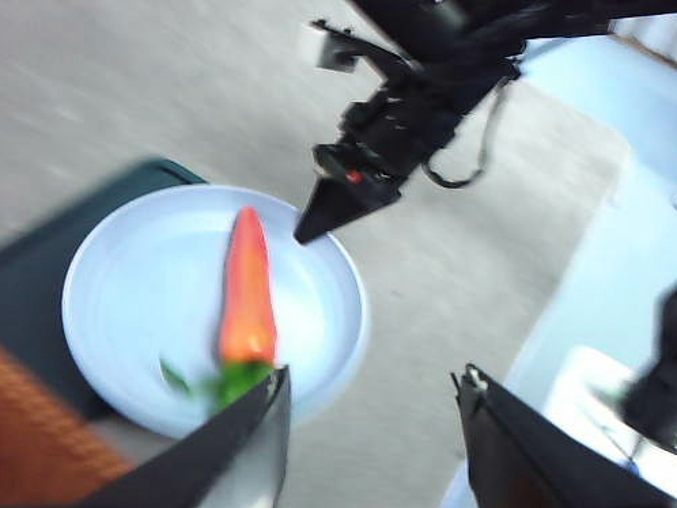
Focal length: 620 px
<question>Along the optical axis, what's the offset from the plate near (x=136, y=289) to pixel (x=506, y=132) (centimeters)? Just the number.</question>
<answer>31.4</answer>
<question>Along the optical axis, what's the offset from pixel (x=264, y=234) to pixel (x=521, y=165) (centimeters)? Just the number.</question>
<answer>19.8</answer>
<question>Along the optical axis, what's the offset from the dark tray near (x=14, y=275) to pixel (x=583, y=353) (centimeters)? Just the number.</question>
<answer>8.2</answer>
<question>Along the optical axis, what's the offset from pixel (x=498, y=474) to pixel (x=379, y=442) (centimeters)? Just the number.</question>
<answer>36.8</answer>
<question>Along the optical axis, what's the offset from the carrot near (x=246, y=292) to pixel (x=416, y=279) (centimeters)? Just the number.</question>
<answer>9.2</answer>
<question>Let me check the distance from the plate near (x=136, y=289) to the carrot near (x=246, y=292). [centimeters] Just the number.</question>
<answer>8.6</answer>
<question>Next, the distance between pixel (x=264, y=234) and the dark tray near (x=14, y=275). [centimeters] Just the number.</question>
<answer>20.1</answer>
